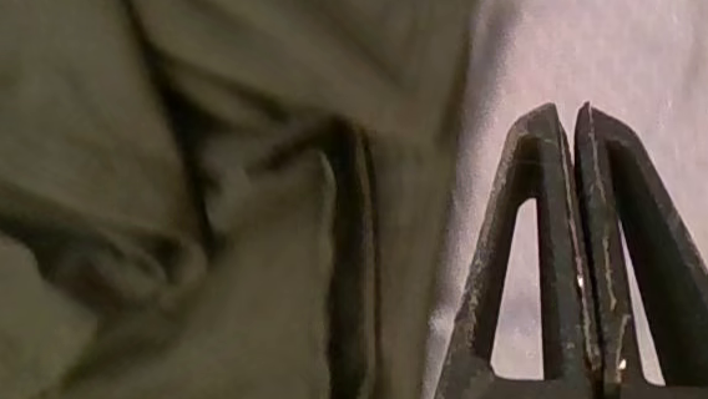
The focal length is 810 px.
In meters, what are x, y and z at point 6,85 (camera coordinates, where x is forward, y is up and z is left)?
(0.284, 0.038, 0.112)

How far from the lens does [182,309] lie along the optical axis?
0.296 m

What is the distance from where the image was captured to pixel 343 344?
28.3 centimetres

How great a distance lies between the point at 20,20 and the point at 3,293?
0.089m

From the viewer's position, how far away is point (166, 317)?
29.5 cm

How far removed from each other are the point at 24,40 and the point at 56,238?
0.066 metres

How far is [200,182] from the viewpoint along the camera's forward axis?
0.890ft

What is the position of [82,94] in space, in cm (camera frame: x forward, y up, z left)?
(26.4, 3.3, 8.2)

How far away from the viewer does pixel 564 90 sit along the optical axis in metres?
0.247

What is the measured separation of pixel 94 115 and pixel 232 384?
4.06 inches

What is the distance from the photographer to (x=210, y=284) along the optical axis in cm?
29.2

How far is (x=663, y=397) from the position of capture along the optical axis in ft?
0.256

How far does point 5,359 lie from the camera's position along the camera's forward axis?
29.7cm

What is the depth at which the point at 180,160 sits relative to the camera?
26.5 centimetres

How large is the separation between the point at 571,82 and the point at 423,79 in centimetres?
4.7

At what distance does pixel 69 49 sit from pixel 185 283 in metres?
0.083

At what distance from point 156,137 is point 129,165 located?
1.2 centimetres

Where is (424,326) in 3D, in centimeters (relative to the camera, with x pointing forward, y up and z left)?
(27.4, -4.2, -2.5)
